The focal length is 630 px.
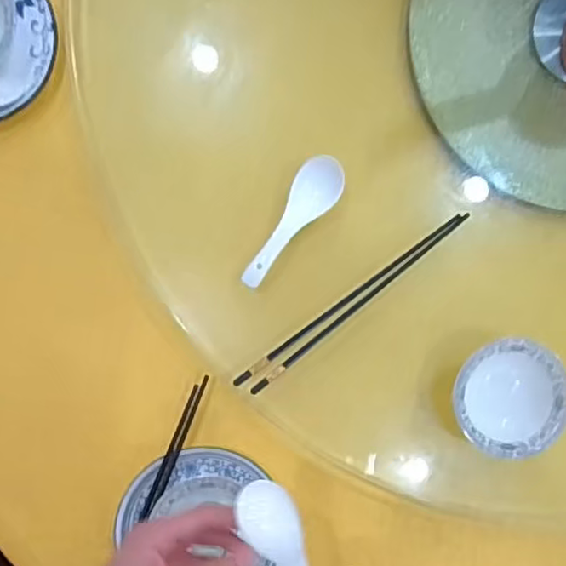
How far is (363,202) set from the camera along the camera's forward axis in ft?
2.119

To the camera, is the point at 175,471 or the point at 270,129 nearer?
the point at 175,471

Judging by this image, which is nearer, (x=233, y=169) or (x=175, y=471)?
(x=175, y=471)

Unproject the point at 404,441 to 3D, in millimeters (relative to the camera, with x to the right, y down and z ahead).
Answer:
(123, 160, 615)

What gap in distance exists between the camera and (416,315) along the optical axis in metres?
0.623

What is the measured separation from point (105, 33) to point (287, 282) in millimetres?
295

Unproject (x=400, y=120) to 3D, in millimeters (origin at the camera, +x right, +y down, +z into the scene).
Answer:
(118, -158, 654)

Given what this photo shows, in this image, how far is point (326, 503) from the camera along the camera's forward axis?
60.4 centimetres

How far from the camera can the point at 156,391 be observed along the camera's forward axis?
24.55 inches

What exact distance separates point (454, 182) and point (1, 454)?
525mm

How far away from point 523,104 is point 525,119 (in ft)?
0.049

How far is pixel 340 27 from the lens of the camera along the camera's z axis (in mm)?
677

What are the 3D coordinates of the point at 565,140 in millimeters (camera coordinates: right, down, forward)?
(288, -142, 654)

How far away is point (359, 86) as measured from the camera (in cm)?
66.6

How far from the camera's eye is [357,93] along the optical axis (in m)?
0.665

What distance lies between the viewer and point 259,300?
0.633 metres

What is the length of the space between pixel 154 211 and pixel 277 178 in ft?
0.411

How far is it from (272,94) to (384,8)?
0.456ft

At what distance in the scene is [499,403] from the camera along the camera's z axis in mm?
562

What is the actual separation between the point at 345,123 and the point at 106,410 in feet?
1.225

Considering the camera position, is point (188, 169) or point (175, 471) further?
point (188, 169)
